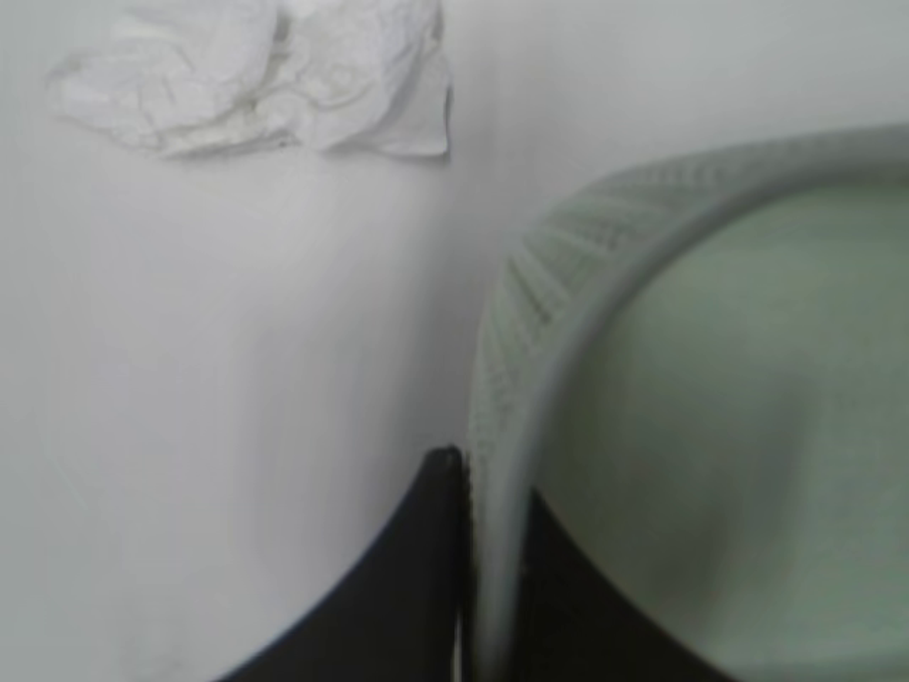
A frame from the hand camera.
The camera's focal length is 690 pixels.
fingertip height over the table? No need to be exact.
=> Approx. 0.10 m.
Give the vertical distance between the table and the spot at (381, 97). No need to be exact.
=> Approx. 0.03 m.
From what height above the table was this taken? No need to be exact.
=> Approx. 0.21 m.
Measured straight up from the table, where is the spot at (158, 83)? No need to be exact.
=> Approx. 0.02 m.
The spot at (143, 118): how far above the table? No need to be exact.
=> Approx. 0.02 m.
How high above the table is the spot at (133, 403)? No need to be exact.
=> Approx. 0.00 m.
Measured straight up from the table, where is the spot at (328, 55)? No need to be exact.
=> Approx. 0.02 m.
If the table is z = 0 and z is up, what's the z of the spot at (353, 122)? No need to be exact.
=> Approx. 0.02 m.
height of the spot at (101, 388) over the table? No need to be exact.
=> Approx. 0.00 m.
